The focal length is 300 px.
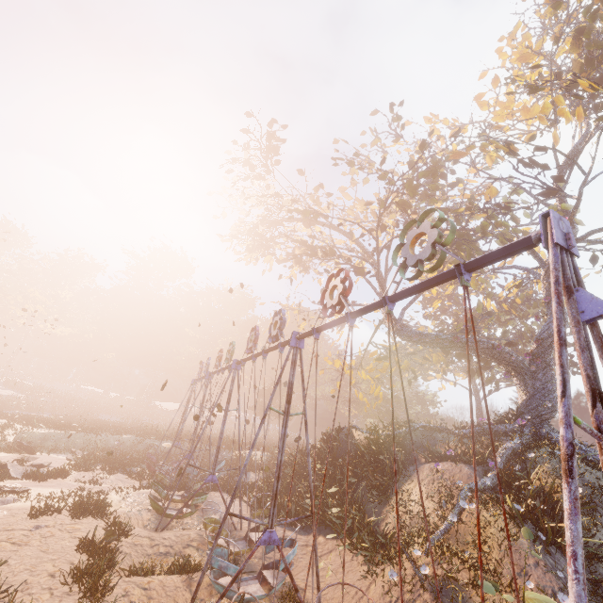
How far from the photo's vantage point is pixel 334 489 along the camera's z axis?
34.2ft

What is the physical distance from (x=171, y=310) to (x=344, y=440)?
67168mm

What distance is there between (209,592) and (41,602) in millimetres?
3543

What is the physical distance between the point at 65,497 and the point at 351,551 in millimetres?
11609

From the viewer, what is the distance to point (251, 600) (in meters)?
7.15

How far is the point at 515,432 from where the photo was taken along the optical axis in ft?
51.5

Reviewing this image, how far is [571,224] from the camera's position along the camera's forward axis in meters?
17.6

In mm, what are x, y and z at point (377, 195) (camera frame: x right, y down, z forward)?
(6588, -9207, 26188)

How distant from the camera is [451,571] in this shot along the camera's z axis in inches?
306

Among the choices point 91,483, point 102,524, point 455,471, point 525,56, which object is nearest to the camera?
point 102,524

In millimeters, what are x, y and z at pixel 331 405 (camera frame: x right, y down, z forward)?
(6534, 22920, 66375)

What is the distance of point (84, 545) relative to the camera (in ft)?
26.7

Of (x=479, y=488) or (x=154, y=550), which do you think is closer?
(x=154, y=550)

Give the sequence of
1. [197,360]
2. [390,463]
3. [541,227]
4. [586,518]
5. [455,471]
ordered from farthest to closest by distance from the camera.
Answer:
[197,360]
[390,463]
[455,471]
[586,518]
[541,227]

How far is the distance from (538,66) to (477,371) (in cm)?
1751

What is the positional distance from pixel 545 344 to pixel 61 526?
22731 mm

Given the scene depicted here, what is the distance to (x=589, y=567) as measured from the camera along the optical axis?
797 centimetres

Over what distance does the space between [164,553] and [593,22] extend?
32.4 metres

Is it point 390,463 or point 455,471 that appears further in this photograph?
point 390,463

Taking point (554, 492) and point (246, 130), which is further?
point (246, 130)

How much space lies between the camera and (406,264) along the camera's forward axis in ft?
16.6

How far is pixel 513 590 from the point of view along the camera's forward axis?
716 cm

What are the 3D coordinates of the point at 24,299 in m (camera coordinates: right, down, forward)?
(-52.20, -0.44, 56.72)
